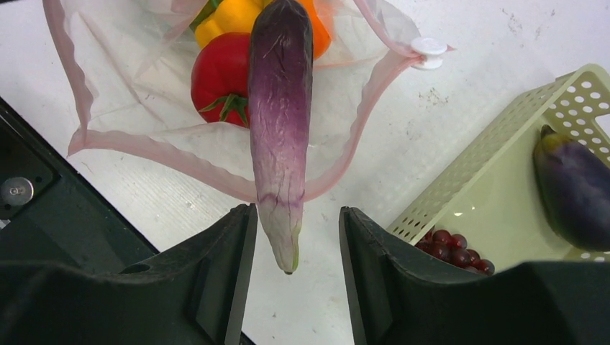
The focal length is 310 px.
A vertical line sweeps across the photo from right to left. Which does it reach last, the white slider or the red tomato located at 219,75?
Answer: the red tomato
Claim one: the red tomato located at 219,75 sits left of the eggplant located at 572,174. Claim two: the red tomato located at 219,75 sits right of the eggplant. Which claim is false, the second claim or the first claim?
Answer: the second claim
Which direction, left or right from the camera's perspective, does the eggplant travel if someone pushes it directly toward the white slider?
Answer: left
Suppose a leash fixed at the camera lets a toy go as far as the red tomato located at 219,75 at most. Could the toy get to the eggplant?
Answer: no
